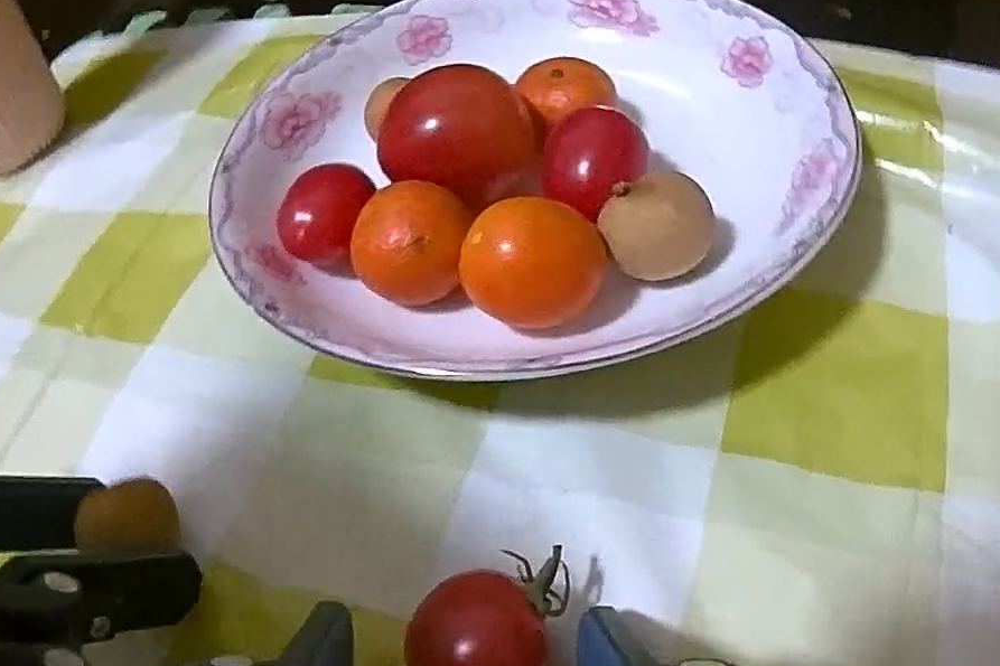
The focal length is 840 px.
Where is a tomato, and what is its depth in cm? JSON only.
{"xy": [477, 640], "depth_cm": 14.8}
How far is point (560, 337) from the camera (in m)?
0.203
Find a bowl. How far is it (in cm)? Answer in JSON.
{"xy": [813, 103], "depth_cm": 20.7}
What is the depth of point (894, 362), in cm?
19.1
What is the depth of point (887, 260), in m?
0.207
